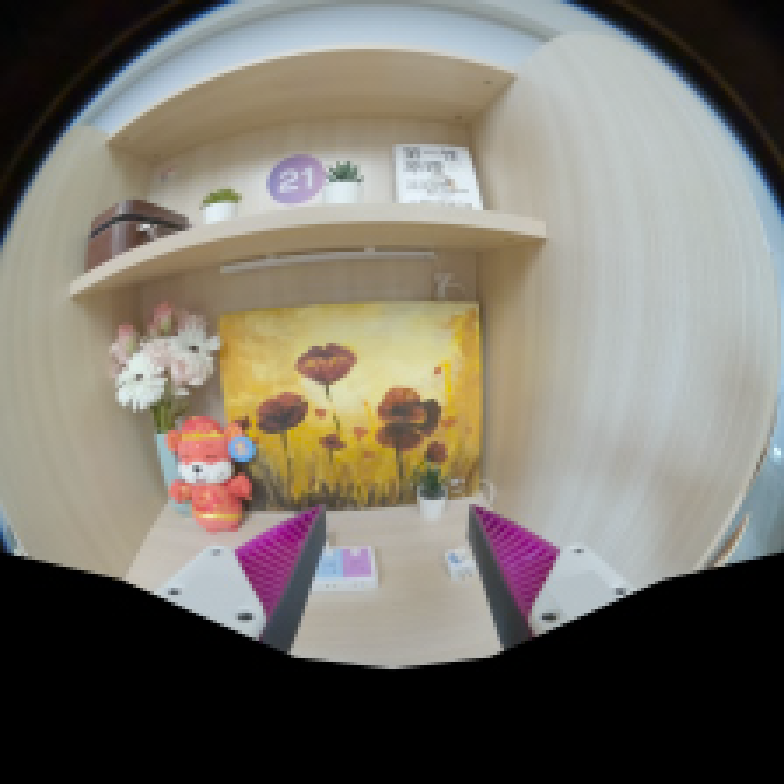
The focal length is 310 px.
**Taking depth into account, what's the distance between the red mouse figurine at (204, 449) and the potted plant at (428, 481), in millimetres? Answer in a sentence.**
As the crow flies, the red mouse figurine at (204, 449) to the potted plant at (428, 481) is 417 millimeters.

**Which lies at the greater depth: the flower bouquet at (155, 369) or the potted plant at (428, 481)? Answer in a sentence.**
Looking at the flower bouquet at (155, 369) and the potted plant at (428, 481), the one further back is the potted plant.

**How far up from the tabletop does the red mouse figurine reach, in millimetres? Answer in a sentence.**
In this pose, the height of the red mouse figurine is 213 millimeters.

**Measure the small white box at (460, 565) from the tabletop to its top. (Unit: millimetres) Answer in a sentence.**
As it sits, the small white box at (460, 565) is 26 millimeters tall.

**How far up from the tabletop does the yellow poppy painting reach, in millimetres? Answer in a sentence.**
As it sits, the yellow poppy painting is 387 millimeters tall.

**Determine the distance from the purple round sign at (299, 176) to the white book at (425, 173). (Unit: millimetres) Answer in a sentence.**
A straight line from the purple round sign at (299, 176) to the white book at (425, 173) would be 246 millimeters long.

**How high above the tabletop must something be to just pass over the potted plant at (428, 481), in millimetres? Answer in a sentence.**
The top of the potted plant at (428, 481) is 123 millimeters above the tabletop.

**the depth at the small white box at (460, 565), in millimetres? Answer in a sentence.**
The range from the camera to the small white box at (460, 565) is 417 millimeters.

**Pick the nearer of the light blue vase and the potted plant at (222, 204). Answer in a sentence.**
Of the light blue vase and the potted plant at (222, 204), the lower depth value goes to the potted plant.

